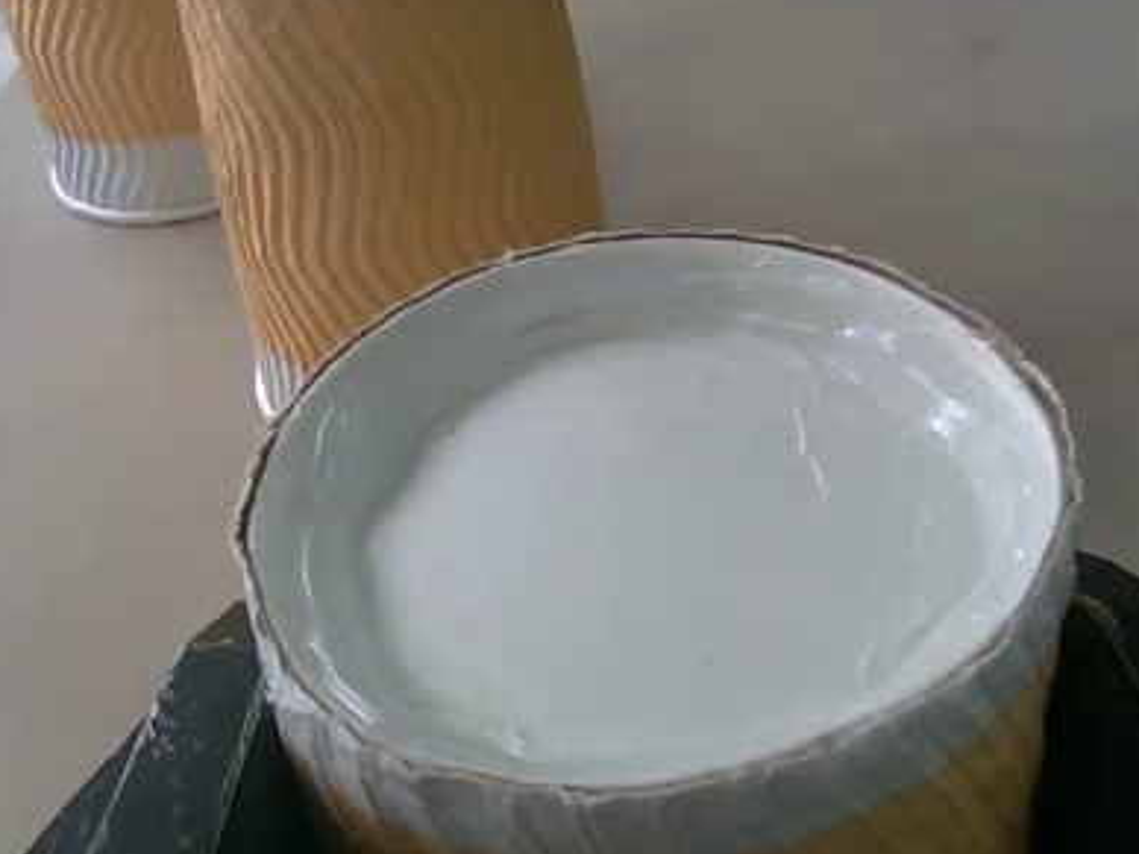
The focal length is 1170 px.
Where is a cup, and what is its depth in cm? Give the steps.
Position in the image: (656, 547)
Endpoints: (283, 732), (1040, 732)
Size in the image = 1040 - 283 = 757 px
True size ~ 4.7 cm
Distance = focal length * true size / size in the image = 1170 * 4.7 / 757 = 7.3 cm
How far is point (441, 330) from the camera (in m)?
0.09
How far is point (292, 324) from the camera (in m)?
0.19
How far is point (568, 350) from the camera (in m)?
0.09
